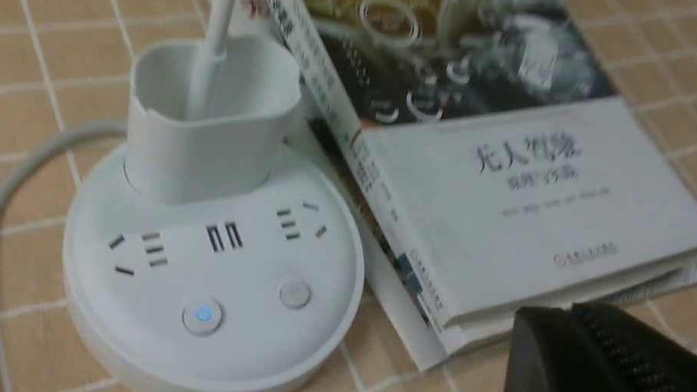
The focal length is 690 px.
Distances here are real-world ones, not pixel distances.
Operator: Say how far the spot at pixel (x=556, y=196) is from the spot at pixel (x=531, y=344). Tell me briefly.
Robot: Just about 27.8 centimeters.
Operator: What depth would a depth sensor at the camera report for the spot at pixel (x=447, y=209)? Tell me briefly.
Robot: Somewhere near 34.7 centimeters.
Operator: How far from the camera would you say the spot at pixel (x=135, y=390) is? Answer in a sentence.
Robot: It's 28.9 centimeters away.
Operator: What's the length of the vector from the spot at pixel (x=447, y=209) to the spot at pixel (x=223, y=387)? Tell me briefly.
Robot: roughly 14.1 centimeters
